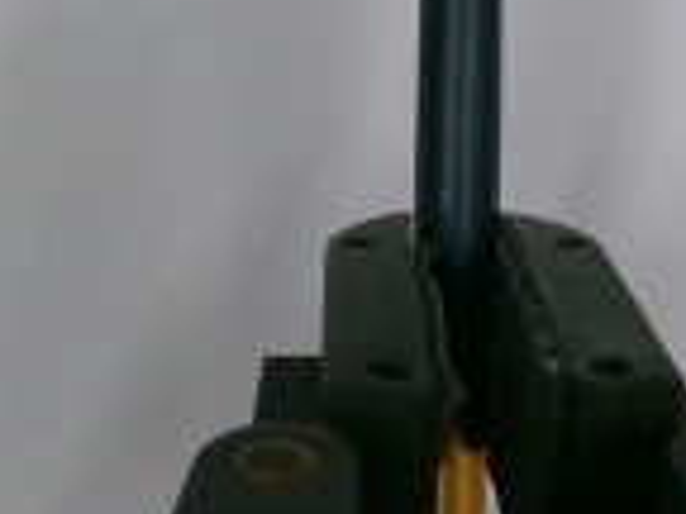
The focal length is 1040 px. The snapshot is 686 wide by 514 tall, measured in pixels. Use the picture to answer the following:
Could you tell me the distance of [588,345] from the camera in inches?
3.07

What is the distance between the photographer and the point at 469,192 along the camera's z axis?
0.293ft

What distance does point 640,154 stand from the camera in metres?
0.14

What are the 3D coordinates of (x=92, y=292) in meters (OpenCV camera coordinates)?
(-0.036, 0.005, 0.151)

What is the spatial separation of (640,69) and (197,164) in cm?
6.4

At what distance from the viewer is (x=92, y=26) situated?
0.15 metres

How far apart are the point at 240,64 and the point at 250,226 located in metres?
0.02

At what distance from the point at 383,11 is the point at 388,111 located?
0.01 metres

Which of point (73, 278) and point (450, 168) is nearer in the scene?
point (450, 168)

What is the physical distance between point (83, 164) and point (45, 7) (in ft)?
0.07

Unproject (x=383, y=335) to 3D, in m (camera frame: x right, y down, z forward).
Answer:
(0.003, 0.006, 0.081)

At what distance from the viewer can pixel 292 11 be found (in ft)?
0.48

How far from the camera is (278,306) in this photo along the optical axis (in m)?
0.15

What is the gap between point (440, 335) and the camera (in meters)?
0.08

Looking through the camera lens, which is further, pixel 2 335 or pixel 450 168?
pixel 2 335

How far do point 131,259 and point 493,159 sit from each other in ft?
0.25

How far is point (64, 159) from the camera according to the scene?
0.15m

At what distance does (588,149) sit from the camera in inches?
5.68

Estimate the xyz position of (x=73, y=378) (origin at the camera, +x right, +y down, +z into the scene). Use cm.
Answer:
(-3.9, 1.8, 15.2)
